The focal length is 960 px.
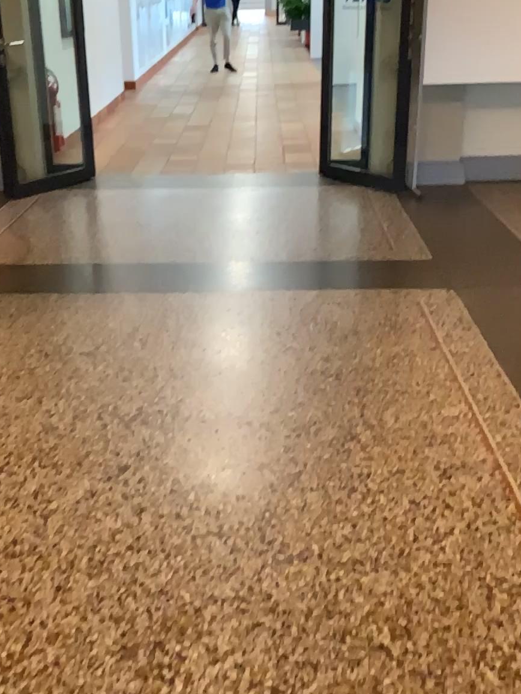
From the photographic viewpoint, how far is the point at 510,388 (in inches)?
140

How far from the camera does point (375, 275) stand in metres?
4.81

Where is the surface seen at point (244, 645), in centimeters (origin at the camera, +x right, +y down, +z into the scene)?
(-4, 69, 223)

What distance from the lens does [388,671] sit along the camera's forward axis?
7.04 ft

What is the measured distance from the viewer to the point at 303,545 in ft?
8.59

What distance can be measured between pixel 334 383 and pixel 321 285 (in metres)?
1.16

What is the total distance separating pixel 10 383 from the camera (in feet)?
12.0

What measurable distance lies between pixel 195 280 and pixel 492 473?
218 cm

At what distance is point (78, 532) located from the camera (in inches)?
106

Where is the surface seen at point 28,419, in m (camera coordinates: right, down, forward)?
(-0.82, 0.26, 3.36)

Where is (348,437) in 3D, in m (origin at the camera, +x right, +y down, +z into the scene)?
(0.29, 0.30, 3.21)

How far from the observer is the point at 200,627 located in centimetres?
229

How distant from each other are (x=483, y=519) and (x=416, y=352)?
4.09 ft

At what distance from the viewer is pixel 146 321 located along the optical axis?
4262 mm

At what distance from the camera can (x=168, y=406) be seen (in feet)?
11.3

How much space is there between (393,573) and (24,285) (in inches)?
111
